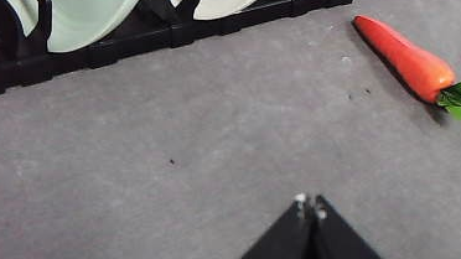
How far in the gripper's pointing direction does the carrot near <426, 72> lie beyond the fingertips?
42.0 cm.
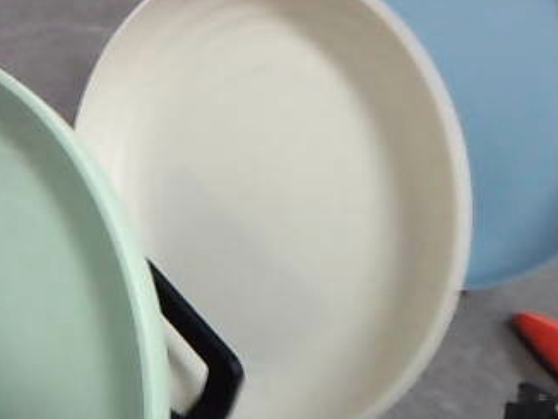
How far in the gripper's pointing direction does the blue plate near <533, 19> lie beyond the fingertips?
30.0 cm.
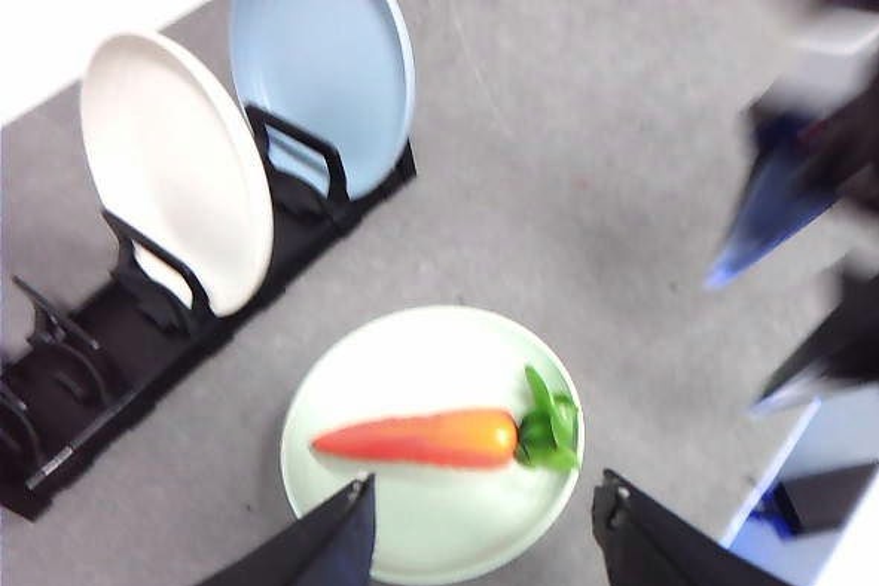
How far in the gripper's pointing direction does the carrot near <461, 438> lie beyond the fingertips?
26.8 cm.
